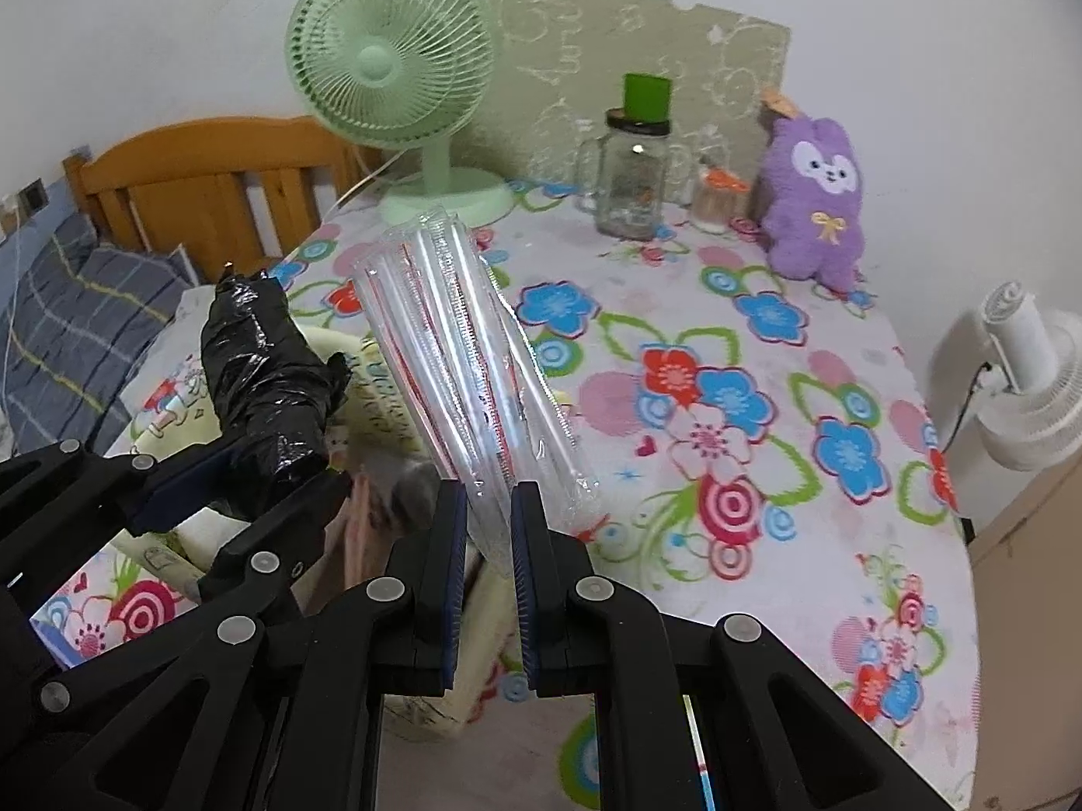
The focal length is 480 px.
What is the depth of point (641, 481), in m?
0.293
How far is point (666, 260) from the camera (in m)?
0.482
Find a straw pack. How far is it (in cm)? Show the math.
Position in the image: (467, 356)
Edges: (414, 418), (536, 357)
Size in the image = sqrt((536 - 414)^2 + (418 - 357)^2) = 136 px
Physical size ≈ 4.1 cm
Depth = focal length * physical size / size in the image = 480 * 4.1 / 136 = 14.5 cm
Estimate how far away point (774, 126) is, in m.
0.467
